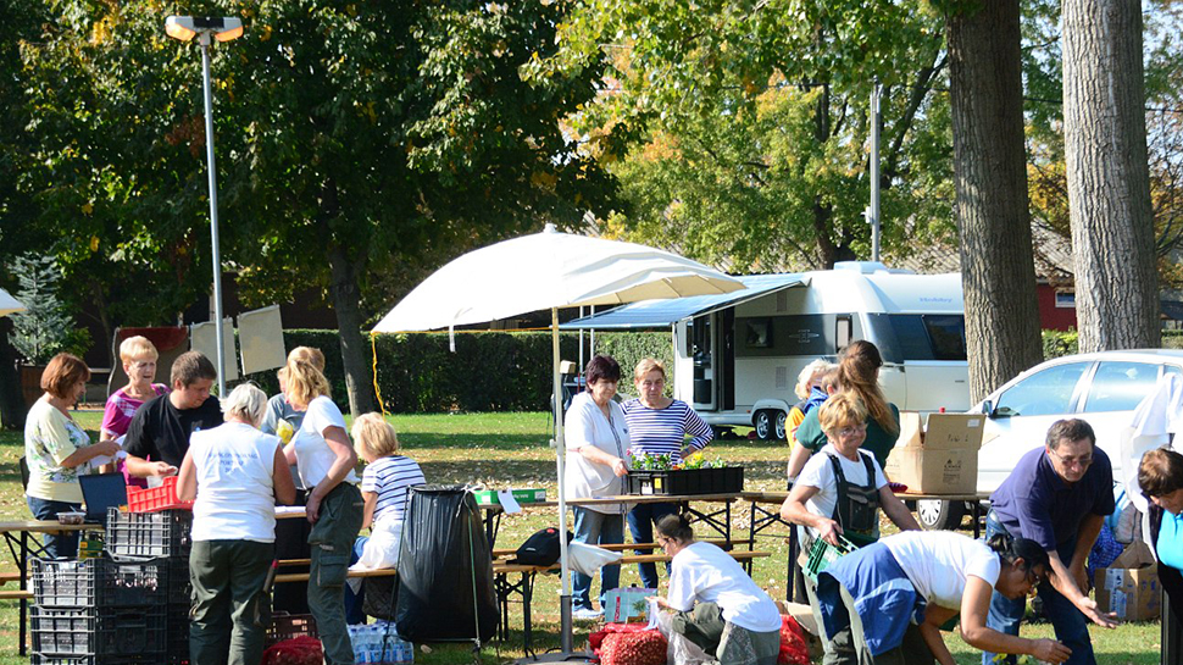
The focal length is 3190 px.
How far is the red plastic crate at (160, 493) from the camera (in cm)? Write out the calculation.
Opposite edges: (127, 508), (191, 503)
Actual size ≈ 34.9 cm
Size in the image = √((191 - 127)² + (508 - 503)²) = 64 px
Distance = focal length × actual size / size in the image = 3190 × 34.9 / 64 = 1739.5 cm
